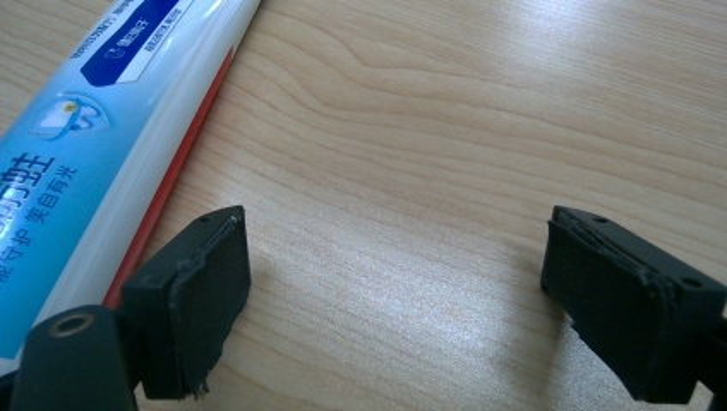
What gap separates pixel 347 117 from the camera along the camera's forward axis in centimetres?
13.2

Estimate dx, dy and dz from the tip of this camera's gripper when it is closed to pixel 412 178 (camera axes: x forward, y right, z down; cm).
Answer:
(0.7, 0.7, -1.5)

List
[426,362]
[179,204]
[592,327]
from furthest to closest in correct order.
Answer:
[179,204] → [426,362] → [592,327]

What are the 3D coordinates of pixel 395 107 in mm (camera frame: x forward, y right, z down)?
(134, 12, -35)

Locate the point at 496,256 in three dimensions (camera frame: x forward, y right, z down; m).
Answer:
(0.107, 0.038, 0.015)

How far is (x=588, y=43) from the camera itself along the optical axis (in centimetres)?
14.9

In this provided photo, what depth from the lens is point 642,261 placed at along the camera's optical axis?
0.062 meters

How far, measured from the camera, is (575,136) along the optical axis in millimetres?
127

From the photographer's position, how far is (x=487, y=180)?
119 millimetres

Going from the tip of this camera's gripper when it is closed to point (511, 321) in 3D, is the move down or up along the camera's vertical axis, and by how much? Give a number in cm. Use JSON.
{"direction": "down", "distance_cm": 2.4}

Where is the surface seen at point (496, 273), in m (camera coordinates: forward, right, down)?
(0.105, 0.038, 0.019)

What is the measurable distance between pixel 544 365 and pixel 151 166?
0.375 feet

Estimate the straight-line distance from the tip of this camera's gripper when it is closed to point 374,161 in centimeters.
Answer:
2.4

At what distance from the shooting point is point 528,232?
11.1 cm

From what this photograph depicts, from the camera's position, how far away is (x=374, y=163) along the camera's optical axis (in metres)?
0.123

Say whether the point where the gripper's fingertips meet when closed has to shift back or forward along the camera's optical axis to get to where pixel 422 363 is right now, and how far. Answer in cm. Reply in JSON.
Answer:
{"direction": "back", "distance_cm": 1.9}

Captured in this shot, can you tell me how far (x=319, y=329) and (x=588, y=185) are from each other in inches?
3.70

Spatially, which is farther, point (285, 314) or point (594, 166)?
point (594, 166)

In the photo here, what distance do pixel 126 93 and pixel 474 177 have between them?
0.339ft

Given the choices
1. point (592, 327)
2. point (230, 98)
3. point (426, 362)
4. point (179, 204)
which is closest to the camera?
point (592, 327)

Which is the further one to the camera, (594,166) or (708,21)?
(708,21)

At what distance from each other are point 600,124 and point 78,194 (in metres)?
0.157

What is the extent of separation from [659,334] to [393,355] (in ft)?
0.187

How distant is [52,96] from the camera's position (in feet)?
0.304

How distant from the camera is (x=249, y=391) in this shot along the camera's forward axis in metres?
0.091

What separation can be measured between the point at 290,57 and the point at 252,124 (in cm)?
3.5

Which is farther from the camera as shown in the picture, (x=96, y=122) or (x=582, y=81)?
(x=582, y=81)
